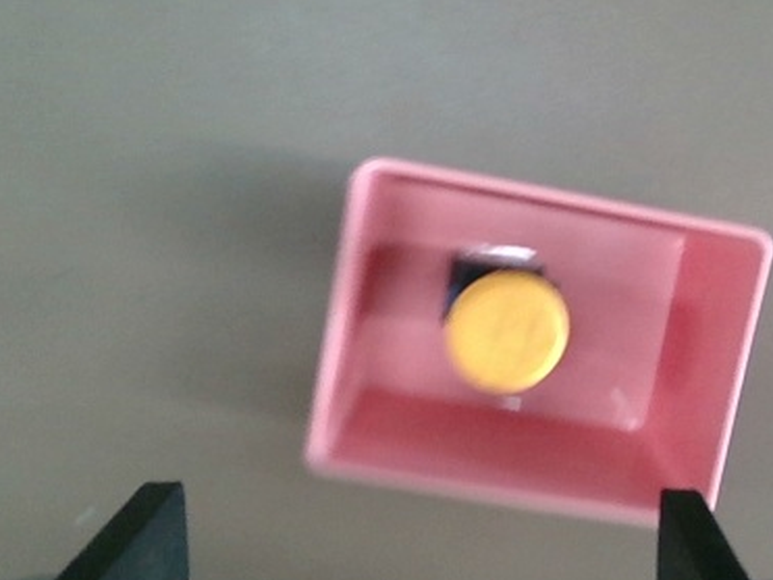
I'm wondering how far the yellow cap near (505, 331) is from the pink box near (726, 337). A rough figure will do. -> 9 cm
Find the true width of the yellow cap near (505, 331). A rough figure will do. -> 4 cm
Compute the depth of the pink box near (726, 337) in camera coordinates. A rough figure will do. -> 29 cm
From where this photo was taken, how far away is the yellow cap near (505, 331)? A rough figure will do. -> 26 cm
